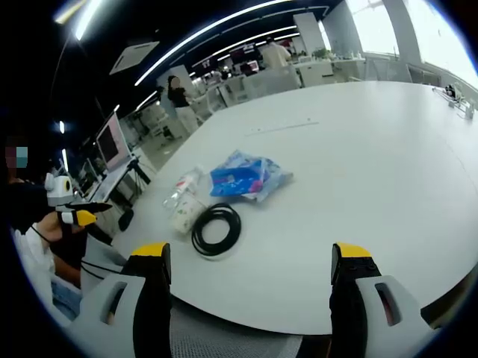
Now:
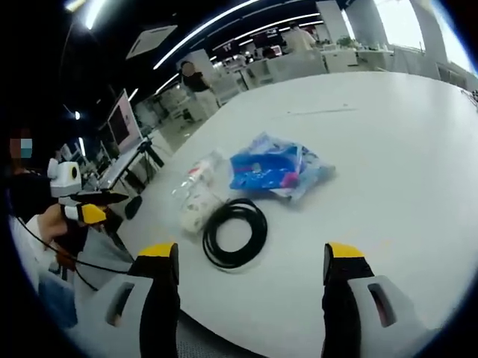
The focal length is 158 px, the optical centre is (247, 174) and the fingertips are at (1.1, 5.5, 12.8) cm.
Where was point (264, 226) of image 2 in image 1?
[238, 222]
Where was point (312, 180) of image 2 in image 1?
[273, 185]
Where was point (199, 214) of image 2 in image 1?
[187, 217]
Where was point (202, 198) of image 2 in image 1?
[189, 204]
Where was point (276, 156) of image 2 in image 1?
[246, 169]
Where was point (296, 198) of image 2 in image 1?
[260, 199]
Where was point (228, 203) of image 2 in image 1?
[210, 208]
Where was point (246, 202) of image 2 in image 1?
[223, 206]
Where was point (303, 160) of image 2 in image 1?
[267, 170]
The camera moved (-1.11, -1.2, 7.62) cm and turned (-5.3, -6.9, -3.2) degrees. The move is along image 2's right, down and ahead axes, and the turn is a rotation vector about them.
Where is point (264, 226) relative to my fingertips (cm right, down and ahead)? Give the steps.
In image 1: (238, 222)
Lens distortion: small
Corrected for the turn = (238, 222) rotated by (5.3, 6.9, 3.2) degrees = (255, 206)
Parallax in y = 206 − 226 = -20 px
Pixels from centre = 206 − 174 = 32 px
Depth = (focal length × move down − pixels from centre × move ahead) / parallax = (158 × (-1.2) − 32 × 7.62) / (-20) = (-189.6 − 243.84) / (-20) = -433.44 / (-20) = 21.7 cm
Right of the camera ≈ 2.5 cm
Down from the camera ≈ 7.4 cm
From the fingertips = (right, down, depth) − fingertips = (2.5, 7.4, 21.7) − (1.1, 5.5, 12.8) = (1.4, 1.9, 8.9) cm
Between the fingers? no
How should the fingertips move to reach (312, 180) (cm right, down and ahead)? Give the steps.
In image 1: (273, 185)
Lens distortion: too large to triangulate
Estimated depth ≈ 22.8 cm
Right of the camera ≈ 10.0 cm
Down from the camera ≈ 1.0 cm
From the fingertips = (right, down, depth) − fingertips = (10.0, 1.0, 22.8) − (1.1, 5.5, 12.8) = (8.9, -4.5, 10.0) cm
Between the fingers? no
